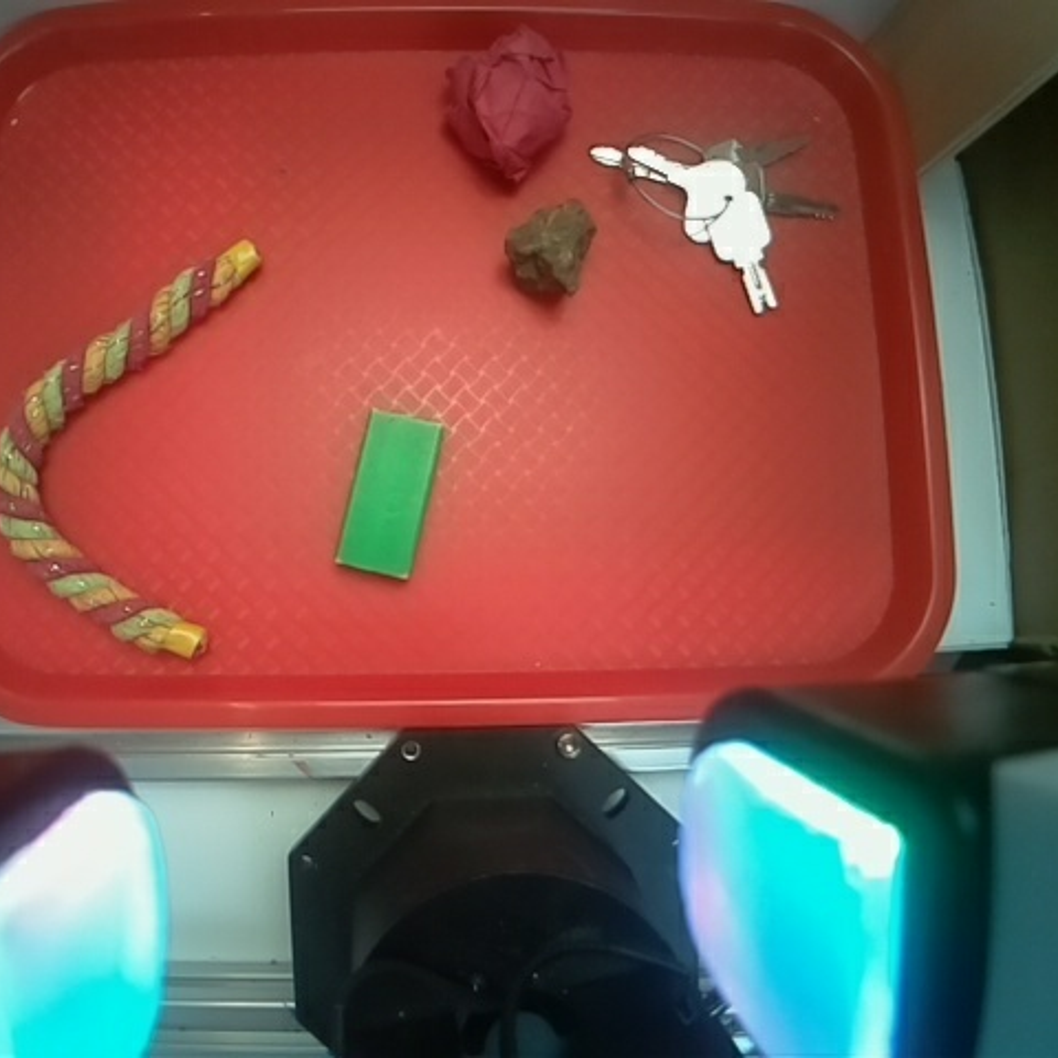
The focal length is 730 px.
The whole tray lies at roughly 11.3 inches from the camera.
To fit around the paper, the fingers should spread 2.0 inches.
